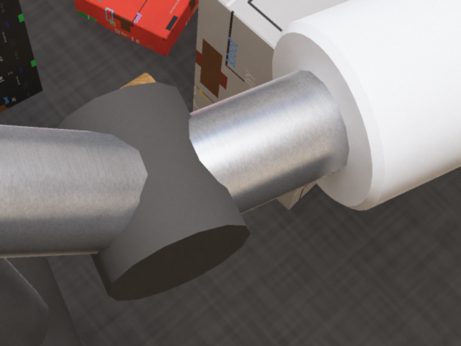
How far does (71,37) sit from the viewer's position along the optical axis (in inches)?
25.98

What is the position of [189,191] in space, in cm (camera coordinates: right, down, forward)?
(-1.3, 0.6, 29.0)

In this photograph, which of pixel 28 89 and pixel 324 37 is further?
pixel 28 89

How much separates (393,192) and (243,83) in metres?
0.22

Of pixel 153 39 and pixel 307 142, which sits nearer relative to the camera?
pixel 307 142

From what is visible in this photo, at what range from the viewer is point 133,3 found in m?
0.64

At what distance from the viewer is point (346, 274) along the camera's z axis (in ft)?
1.98

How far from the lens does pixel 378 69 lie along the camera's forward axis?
11.97 inches

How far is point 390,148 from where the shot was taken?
306mm

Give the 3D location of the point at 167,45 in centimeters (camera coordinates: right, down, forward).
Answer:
(-4.5, -9.1, 64.7)

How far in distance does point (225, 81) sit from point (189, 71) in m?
0.11

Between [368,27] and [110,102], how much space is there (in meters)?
0.09

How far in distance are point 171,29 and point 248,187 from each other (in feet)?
1.15

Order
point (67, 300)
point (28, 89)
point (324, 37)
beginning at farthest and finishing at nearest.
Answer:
point (28, 89) → point (67, 300) → point (324, 37)

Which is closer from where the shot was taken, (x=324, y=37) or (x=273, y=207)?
(x=324, y=37)

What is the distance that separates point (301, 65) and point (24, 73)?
12.74 inches

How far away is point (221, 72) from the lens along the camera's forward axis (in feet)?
1.79

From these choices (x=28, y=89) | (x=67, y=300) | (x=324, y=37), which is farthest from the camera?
(x=28, y=89)

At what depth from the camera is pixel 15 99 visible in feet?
2.06

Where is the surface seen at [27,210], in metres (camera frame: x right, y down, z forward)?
(-0.058, 0.011, 0.258)

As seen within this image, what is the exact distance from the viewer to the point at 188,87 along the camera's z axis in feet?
2.13

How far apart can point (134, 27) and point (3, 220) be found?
406mm

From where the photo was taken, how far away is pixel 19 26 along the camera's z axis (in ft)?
1.84
